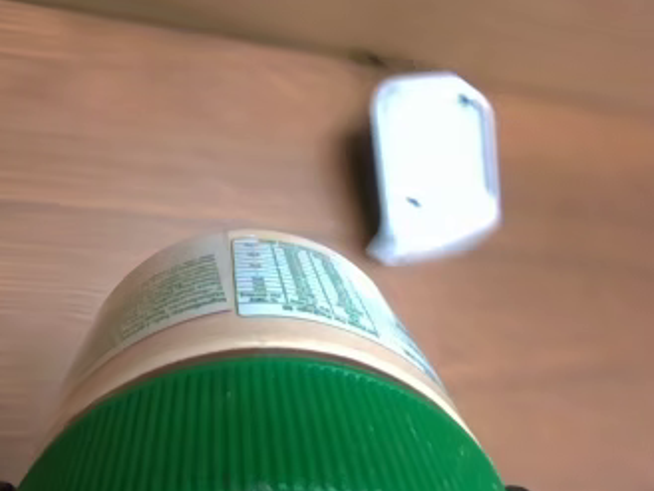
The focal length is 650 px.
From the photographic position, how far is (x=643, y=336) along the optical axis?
63.0 centimetres

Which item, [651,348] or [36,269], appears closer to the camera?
[36,269]

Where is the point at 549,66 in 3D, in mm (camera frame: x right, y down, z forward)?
(199, -161, 625)

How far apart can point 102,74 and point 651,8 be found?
1.432 feet

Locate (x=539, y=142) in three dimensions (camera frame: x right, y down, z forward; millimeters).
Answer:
(200, -98, 654)

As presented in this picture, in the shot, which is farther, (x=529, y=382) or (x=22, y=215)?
(x=529, y=382)

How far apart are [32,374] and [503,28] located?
1.529 ft

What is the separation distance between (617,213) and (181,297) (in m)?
0.645

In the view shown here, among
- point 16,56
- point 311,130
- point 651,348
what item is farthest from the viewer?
point 651,348

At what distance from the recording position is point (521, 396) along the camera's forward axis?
566 mm

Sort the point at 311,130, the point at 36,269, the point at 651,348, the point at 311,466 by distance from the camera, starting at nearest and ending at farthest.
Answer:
the point at 311,466 → the point at 36,269 → the point at 311,130 → the point at 651,348

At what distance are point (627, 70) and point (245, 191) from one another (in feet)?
1.227

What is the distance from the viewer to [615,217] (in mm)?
660

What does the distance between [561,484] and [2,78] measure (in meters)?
0.561

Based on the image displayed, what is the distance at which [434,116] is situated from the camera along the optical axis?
50.5 cm

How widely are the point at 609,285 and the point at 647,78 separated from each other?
0.642 ft

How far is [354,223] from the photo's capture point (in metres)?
0.555

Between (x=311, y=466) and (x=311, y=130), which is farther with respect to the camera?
(x=311, y=130)

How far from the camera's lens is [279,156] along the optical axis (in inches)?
21.58

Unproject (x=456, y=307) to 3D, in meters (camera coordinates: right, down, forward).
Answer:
(0.108, 0.054, 0.568)

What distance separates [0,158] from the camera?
0.464 m

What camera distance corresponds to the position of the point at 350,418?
67 mm

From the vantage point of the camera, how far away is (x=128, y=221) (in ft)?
1.592
